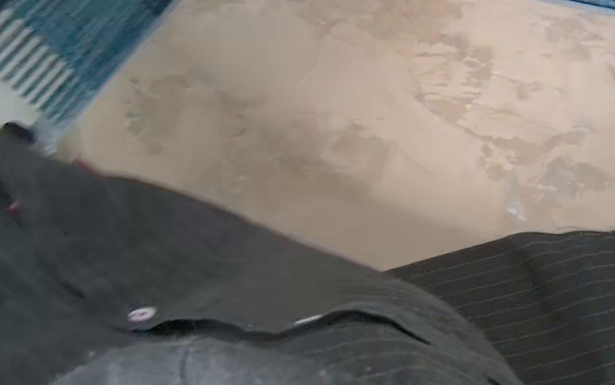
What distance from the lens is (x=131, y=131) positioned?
2.234ft

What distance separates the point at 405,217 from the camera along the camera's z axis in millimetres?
470

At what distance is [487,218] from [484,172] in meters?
0.047

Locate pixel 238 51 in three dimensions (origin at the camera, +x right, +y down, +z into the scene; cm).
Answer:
(-7.9, -16.7, 68.2)

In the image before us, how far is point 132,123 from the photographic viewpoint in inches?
27.13

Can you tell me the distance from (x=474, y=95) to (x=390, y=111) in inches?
3.61

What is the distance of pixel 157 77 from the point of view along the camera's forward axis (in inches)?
28.15

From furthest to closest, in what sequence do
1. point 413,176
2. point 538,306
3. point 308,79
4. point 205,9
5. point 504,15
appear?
point 205,9
point 308,79
point 504,15
point 413,176
point 538,306

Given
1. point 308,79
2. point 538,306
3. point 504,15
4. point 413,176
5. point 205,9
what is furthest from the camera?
point 205,9

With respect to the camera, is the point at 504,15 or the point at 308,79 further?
the point at 308,79

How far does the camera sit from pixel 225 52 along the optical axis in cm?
69.0

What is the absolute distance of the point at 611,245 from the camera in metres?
0.366

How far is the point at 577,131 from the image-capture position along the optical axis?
0.436 meters

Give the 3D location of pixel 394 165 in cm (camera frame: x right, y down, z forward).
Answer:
(9.1, -2.5, 50.2)

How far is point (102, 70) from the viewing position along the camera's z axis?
2.716ft

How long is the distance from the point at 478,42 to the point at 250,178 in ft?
0.945

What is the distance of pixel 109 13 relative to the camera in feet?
2.663

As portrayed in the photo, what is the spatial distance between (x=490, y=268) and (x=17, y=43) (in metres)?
0.653

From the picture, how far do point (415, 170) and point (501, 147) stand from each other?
8.8cm

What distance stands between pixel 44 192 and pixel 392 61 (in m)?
0.385

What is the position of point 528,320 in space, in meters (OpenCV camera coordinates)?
(0.177, 0.096, 0.367)

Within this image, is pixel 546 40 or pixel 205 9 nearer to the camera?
pixel 546 40
